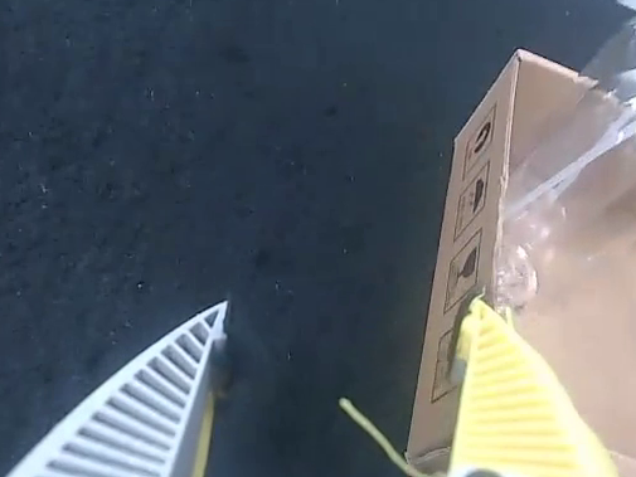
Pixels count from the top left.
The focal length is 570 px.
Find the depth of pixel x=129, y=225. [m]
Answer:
Approx. 0.195m
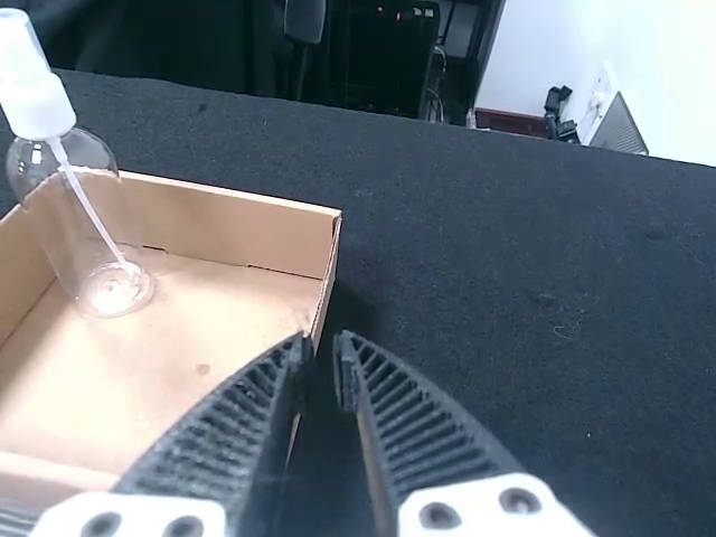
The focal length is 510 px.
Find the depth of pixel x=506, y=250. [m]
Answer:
Approx. 0.303m
